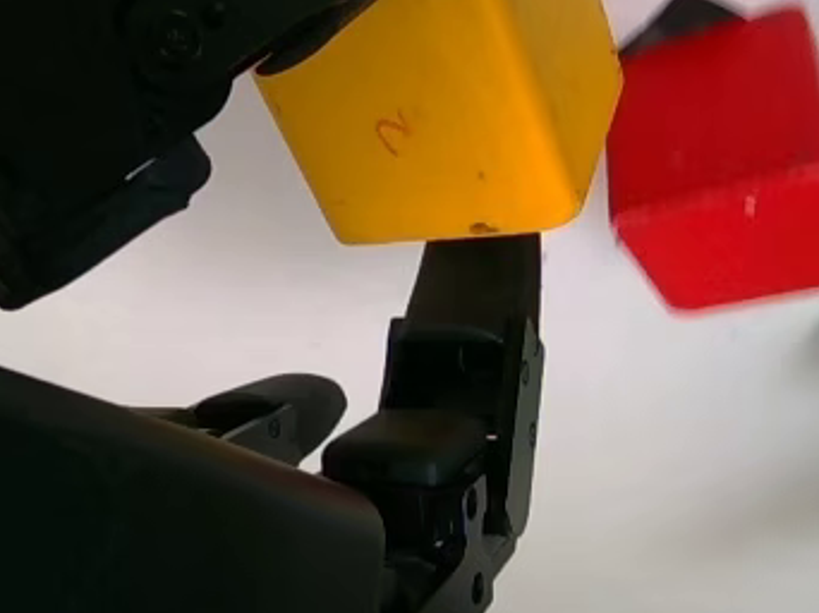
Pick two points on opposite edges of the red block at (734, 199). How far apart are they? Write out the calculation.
Actual size ~ 6.4 cm
Edges: (700, 34), (756, 299)
Size in the image = sqrt((756 - 700)**2 + (299 - 34)**2) = 271 px
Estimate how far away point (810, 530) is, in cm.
48.8
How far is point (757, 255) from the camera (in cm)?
21.1
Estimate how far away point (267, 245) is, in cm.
32.8
